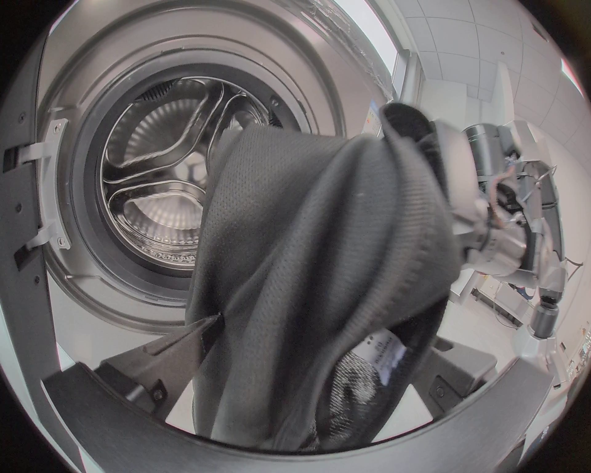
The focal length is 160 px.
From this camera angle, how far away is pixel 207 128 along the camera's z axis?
1.081 feet

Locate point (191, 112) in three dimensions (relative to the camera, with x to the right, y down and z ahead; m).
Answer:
(-0.261, -0.311, 0.294)

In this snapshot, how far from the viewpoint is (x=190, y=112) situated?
294 mm

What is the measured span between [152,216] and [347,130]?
1.656 feet

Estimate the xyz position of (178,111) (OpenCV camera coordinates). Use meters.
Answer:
(-0.287, -0.308, 0.277)

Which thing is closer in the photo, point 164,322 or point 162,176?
point 164,322

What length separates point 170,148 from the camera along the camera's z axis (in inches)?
11.60

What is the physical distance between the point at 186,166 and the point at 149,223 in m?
0.185

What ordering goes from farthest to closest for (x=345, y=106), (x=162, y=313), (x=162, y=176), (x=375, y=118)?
(x=162, y=176)
(x=375, y=118)
(x=345, y=106)
(x=162, y=313)

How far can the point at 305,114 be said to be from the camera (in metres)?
0.184

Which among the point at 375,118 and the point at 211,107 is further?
the point at 211,107

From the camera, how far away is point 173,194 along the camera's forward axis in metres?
0.356

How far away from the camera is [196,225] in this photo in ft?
1.429

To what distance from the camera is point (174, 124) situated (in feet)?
0.923

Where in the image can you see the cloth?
[320,259]

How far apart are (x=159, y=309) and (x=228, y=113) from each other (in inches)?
18.79

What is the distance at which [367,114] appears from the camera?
0.247 metres

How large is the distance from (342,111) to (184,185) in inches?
15.97
